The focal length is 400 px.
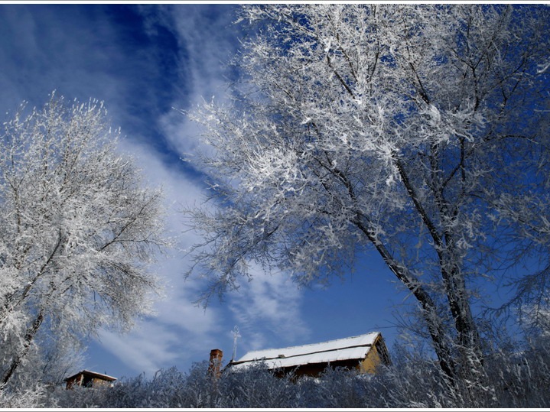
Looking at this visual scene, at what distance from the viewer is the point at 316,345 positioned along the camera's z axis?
15.8 m

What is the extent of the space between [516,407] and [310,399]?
321cm

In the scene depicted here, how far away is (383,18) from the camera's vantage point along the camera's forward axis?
25.1 ft

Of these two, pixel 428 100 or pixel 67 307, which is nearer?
pixel 428 100

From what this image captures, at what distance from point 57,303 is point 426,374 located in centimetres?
849

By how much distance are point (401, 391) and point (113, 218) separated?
892 cm

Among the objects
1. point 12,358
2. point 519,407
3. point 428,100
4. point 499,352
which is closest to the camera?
point 519,407

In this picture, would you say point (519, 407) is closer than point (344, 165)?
Yes

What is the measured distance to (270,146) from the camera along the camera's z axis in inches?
320

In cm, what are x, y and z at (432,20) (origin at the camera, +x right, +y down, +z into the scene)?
(289, -341, 733)

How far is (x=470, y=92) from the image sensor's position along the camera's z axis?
7.01 meters

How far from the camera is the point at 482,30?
6.63 metres

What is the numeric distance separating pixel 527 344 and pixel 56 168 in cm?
1084

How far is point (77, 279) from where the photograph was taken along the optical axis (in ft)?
32.6

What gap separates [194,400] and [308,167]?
4611 mm

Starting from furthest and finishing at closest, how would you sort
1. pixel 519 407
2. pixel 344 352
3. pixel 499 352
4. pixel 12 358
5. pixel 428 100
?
pixel 344 352, pixel 12 358, pixel 428 100, pixel 499 352, pixel 519 407

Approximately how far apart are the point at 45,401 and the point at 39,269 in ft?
9.22

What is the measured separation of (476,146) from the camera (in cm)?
720

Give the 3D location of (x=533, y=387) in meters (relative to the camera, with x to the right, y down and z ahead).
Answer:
(3.01, 2.11, 4.66)

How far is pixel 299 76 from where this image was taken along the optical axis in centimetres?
847

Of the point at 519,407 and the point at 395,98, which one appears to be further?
the point at 395,98

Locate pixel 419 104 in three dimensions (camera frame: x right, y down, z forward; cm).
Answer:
(275, -194, 761)

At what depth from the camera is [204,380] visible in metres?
6.98
